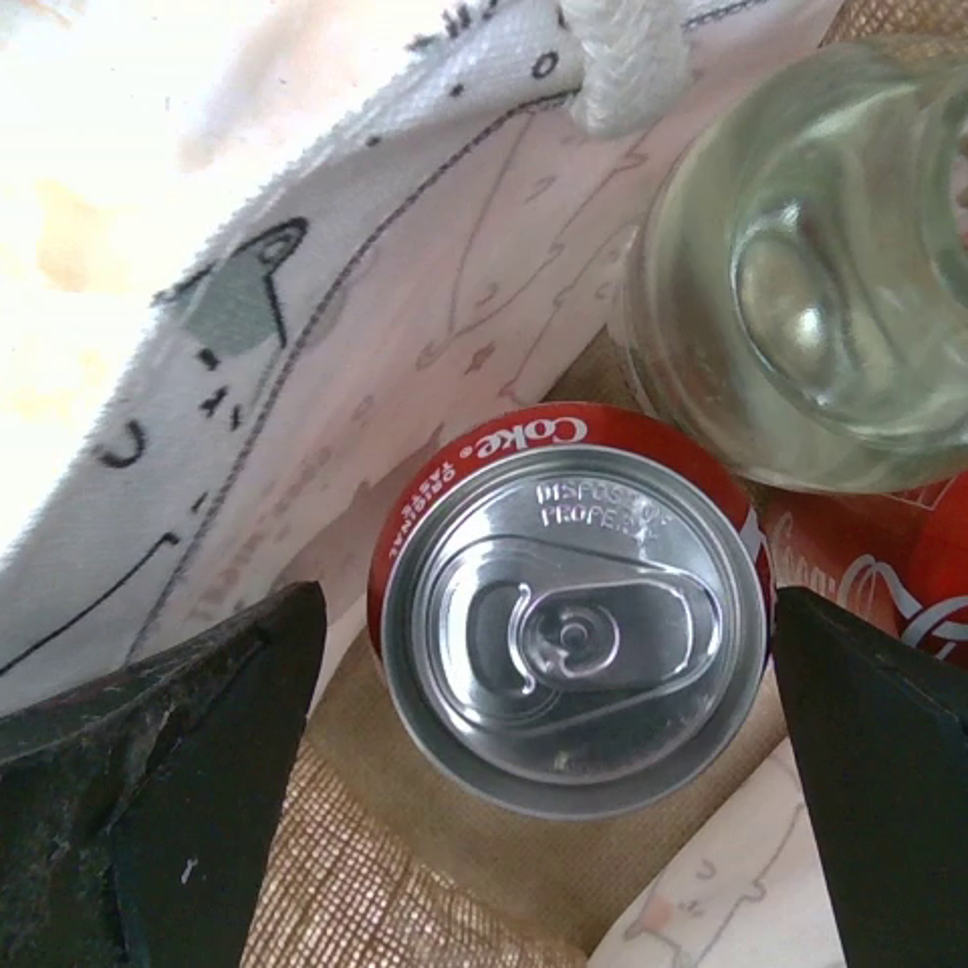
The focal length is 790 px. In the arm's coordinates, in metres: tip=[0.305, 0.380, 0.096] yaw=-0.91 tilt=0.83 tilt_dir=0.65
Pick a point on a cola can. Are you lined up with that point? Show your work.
Cola can: pixel (579, 646)
Where the gripper would land if lowered straight down: (548, 597)
Offset right in the image ~ 0.005 m
Offset up in the image ~ 0.001 m
Image right, in the arm's axes = (cos(yaw), sin(yaw)) = (cos(-0.91), sin(-0.91)) = (0.614, -0.790)
Image up, in the arm's axes = (-sin(yaw), cos(yaw)) = (0.790, 0.614)
Move = offset right * image right + offset up * image up = 0.005 * (0.614, -0.790) + 0.001 * (0.790, 0.614) = (0.004, -0.003) m
New position = tip + move = (0.305, 0.380) + (0.004, -0.003) = (0.309, 0.377) m
Distance to move = sqrt(0.004**2 + (-0.003)**2) = 0.005 m
Lined up (within 0.02 m)? 0.005 < 0.02, so yes
